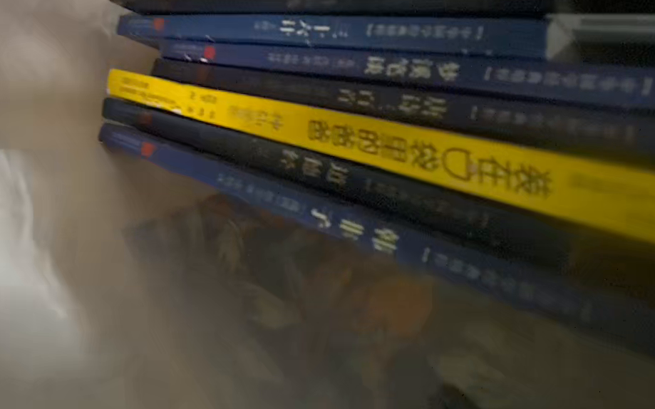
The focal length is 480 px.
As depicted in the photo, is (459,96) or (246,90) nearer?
(459,96)

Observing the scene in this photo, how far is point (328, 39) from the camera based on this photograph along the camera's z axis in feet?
0.49

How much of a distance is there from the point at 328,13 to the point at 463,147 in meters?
0.06

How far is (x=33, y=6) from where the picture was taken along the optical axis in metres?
0.17

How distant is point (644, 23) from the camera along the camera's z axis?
115 millimetres

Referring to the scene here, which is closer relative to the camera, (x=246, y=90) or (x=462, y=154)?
(x=462, y=154)

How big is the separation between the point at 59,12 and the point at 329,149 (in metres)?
0.13

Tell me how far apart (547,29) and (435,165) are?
1.47 inches

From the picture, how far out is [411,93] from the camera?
13.9cm

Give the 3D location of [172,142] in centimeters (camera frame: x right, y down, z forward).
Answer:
(-5.8, -2.2, 17.3)

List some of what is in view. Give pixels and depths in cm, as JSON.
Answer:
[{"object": "books", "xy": [437, 42], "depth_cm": 13.5}]

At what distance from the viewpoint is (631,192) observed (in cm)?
11.4

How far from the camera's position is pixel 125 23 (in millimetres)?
177

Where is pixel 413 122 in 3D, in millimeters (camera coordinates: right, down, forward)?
(21, -21, 138)

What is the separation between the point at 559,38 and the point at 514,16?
0.01 meters

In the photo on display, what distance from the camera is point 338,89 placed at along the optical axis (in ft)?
0.49

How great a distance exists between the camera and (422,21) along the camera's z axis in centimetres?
13.7
